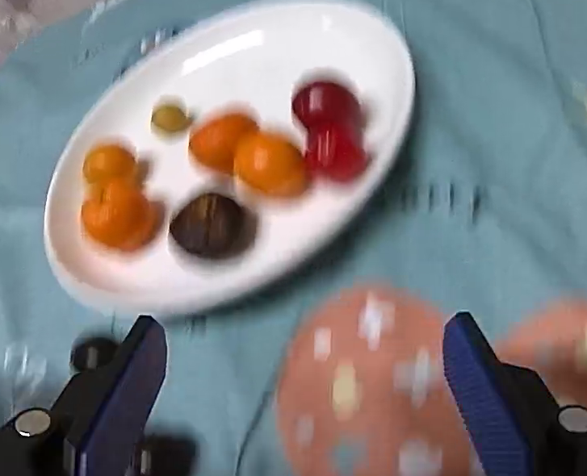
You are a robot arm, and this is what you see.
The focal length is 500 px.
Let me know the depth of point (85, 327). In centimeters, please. Its depth is about 27.9 cm.
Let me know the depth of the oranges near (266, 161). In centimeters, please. Its depth is about 24.7 cm.
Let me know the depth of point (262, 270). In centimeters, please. Its depth is about 21.4 cm.
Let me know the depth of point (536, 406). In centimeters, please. Its depth is about 8.2 cm.
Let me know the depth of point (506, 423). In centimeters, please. Its depth is about 7.9 cm.
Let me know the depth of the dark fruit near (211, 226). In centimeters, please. Its depth is about 24.6 cm.
